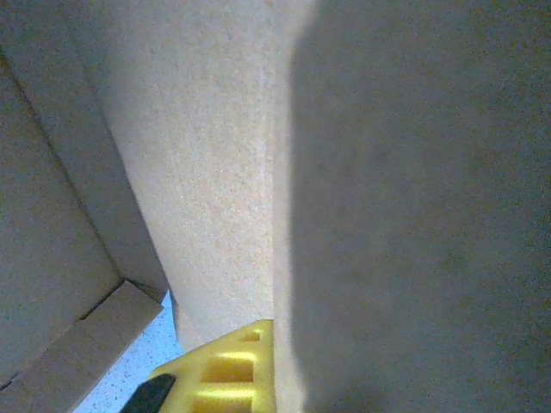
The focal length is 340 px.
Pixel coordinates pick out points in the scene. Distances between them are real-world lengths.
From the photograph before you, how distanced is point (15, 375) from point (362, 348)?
0.299 meters

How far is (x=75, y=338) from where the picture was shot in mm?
273

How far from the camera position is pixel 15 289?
0.749 ft

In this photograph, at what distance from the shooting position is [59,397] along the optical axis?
248 mm

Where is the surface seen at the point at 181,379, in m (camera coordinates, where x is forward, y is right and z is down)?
(0.061, -0.018, 0.031)

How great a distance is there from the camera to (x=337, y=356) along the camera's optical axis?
4.8cm

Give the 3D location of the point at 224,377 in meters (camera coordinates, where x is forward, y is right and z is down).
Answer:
(0.073, -0.011, 0.036)

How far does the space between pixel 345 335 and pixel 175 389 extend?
1.30 inches

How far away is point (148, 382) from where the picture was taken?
60 mm

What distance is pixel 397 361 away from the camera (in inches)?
1.62

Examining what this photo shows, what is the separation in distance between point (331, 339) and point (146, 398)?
0.108 feet

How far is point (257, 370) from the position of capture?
65 mm

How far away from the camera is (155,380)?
6.1cm

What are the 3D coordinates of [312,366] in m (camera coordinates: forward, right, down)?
(0.052, 0.006, 0.024)

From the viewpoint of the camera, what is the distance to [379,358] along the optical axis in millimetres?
43
